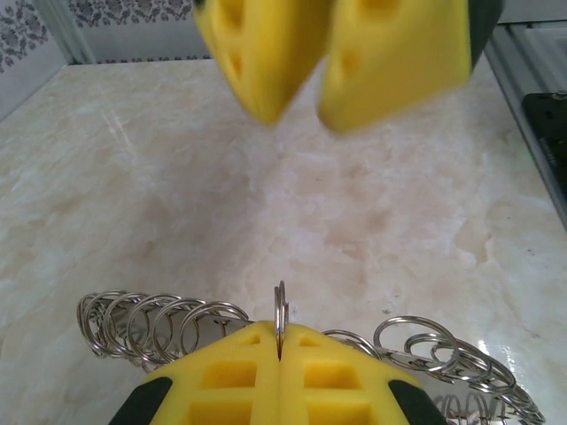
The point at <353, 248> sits 11.8 inches from the camera.
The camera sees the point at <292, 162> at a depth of 15.1 inches.
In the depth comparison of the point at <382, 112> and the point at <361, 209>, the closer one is the point at <382, 112>.
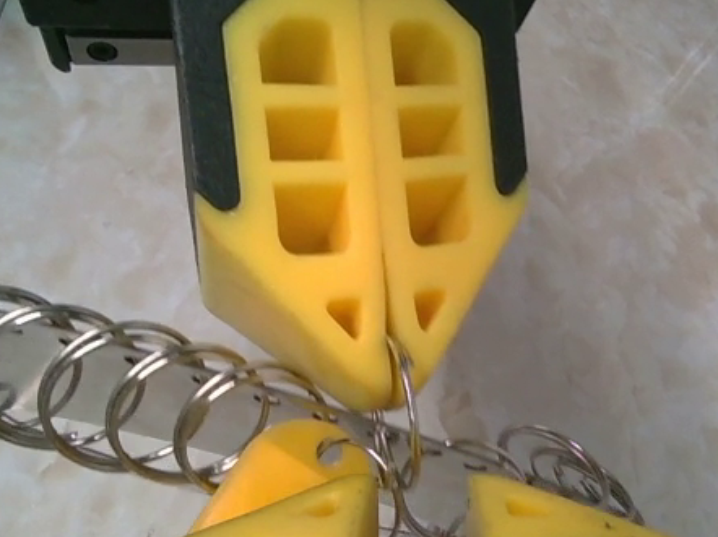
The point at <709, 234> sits 18.0 inches from the camera.
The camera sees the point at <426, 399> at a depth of 13.6 inches.
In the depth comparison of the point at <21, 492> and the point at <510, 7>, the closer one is the point at <510, 7>.
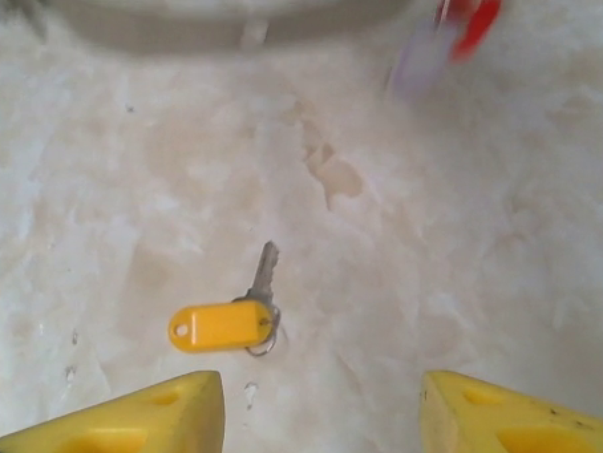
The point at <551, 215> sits 12.0 inches from the camera.
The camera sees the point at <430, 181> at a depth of 12.1 inches.
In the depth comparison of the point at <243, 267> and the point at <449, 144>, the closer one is the point at <243, 267>.
